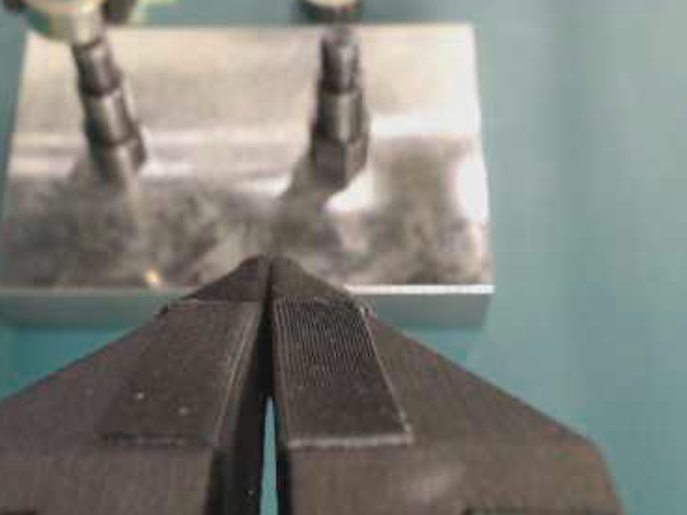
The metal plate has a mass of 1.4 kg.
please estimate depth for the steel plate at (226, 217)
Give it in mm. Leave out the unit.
369

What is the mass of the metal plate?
The metal plate has a mass of 1.4 kg.

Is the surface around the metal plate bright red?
No, the surface around it is teal.

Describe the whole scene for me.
A dark two-fingered gripper reaches in from the bottom, with its tips close together. Beyond it, a shiny rectangular metal plate rests on a teal surface, and two stepped metal posts stand on the plate. Rounded parts at the upper ends of the posts are partly cut off by the top of the picture.

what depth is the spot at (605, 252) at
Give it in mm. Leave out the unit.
389

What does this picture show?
It shows a dark gripper in front of a shiny metal plate with two metal posts on it, against a teal background.

